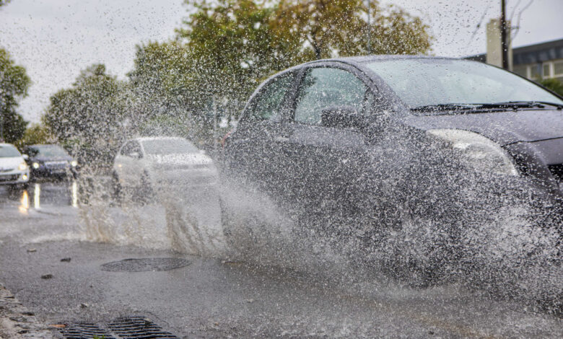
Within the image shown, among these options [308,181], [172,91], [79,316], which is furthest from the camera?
[172,91]

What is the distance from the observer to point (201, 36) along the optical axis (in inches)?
415

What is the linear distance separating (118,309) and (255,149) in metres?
1.89

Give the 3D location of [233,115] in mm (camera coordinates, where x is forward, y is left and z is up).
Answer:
(7707, 622, 706)

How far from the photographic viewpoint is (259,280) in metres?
4.47

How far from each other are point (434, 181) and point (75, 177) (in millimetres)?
23698

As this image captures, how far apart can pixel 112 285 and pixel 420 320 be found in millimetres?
2427

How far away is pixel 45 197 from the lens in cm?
1470

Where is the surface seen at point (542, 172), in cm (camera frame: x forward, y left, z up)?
(312, -137, -2)

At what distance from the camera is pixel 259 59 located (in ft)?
34.3

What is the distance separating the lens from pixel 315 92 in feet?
15.5

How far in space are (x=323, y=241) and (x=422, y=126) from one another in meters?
1.22

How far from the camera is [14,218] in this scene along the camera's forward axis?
32.3 feet

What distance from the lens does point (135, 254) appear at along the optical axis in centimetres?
598

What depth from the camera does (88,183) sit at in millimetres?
8602

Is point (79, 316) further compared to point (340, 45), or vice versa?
point (340, 45)

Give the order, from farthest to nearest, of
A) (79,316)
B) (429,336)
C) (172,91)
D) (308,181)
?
(172,91) > (308,181) > (79,316) > (429,336)

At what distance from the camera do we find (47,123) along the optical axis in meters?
10.9

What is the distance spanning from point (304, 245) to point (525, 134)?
6.34 feet

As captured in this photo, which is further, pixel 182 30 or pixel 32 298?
pixel 182 30

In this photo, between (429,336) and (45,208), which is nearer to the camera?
(429,336)

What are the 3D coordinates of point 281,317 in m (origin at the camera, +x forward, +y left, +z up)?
(3.42, 0.00, -0.85)

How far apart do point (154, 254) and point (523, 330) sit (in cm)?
390
